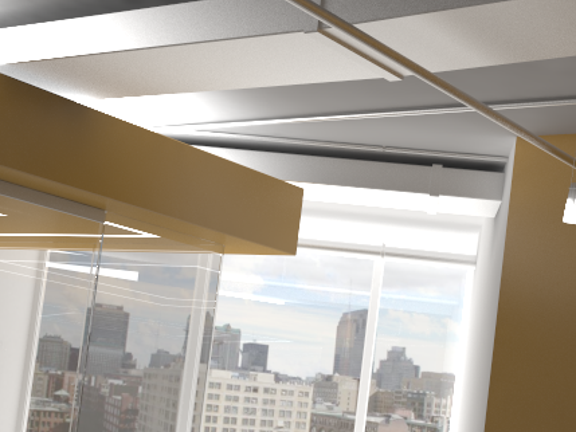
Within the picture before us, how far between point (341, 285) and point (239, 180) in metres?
8.16

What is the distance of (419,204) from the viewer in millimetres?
13203

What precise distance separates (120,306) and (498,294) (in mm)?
3521

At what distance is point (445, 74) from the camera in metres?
9.72

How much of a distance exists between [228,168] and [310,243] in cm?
565

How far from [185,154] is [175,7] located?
9.41 ft

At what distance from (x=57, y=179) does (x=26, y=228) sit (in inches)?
25.7

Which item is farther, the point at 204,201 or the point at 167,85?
the point at 204,201

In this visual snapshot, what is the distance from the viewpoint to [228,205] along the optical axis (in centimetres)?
1140

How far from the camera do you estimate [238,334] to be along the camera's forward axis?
19.5 meters

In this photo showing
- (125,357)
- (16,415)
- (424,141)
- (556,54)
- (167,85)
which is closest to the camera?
(556,54)

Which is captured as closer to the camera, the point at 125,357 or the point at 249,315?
the point at 125,357

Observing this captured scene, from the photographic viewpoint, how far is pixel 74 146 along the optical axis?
32.1 ft

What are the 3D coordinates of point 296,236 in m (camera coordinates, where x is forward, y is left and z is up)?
(12.29, -0.08, -0.22)

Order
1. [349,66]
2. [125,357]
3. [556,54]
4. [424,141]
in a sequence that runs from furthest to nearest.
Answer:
1. [424,141]
2. [125,357]
3. [349,66]
4. [556,54]

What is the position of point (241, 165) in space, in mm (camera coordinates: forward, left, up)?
(11551, 456, 480)

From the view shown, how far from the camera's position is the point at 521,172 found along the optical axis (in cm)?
1131

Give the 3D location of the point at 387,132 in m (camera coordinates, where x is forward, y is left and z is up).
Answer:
(11.80, -0.96, 0.81)

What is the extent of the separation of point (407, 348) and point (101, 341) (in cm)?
928

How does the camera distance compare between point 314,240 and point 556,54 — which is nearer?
point 556,54

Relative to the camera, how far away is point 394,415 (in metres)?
19.0

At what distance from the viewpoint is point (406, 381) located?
19.1 meters

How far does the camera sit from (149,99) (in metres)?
11.6
